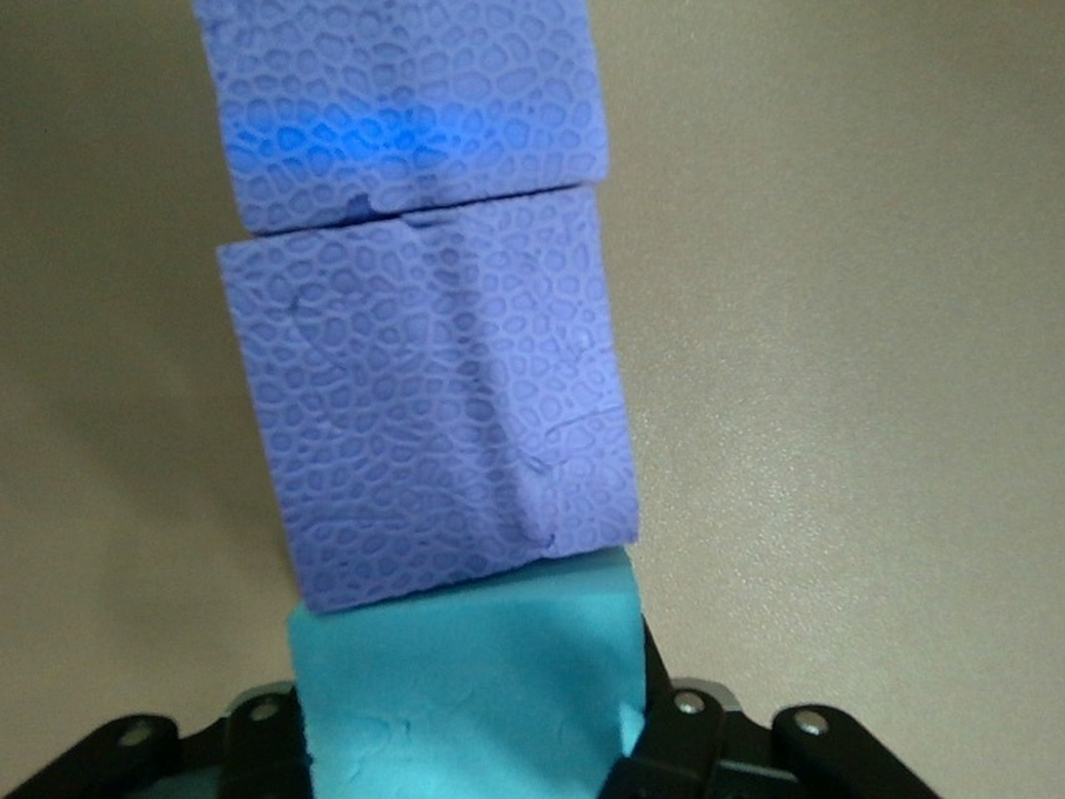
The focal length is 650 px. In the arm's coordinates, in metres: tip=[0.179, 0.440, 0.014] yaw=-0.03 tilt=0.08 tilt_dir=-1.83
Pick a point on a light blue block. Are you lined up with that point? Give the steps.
Light blue block: pixel (466, 683)
Going straight down, the gripper lands at: (494, 636)
Gap right in the picture ≈ -0.002 m
Gap up in the picture ≈ 0.018 m, after correcting for the viewing angle (in raw pixels, the point is below the landing spot)
Picture right, in the arm's axes = (cos(yaw), sin(yaw)) = (cos(-0.03), sin(-0.03)) = (1.000, -0.030)
Picture up, in the arm's axes = (-sin(yaw), cos(yaw)) = (0.030, 1.000)
Move = gap right × picture right + gap up × picture up = -0.002 × (1.000, -0.030) + 0.018 × (0.030, 1.000) = (-0.001, 0.018) m
Goal = tip + move = (0.179, 0.440) + (-0.001, 0.018) = (0.178, 0.458) m
Length of the move = √((-0.001)² + 0.018²) = 0.018 m
Lined up (within 0.02 m)? 0.018 < 0.02, so yes
